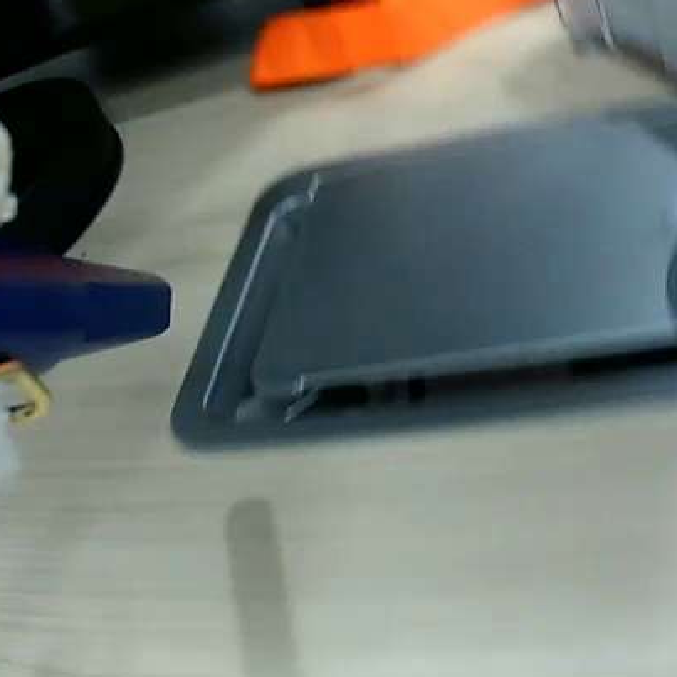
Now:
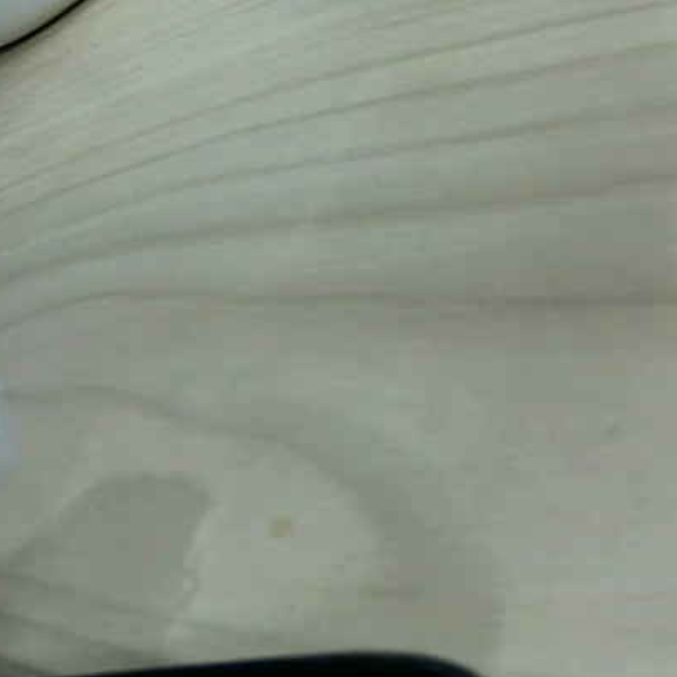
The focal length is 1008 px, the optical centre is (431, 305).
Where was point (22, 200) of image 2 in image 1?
out of view
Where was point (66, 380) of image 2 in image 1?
out of view
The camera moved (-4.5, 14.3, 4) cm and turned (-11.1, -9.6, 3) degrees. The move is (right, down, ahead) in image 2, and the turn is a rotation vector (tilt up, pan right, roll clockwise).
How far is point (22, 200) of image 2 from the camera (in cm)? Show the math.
In image 1: out of view, so can't triangulate
Estimated depth: about 14.4 cm
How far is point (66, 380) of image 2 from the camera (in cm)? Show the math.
In image 1: out of view, so can't triangulate
Estimated depth: about 11.0 cm
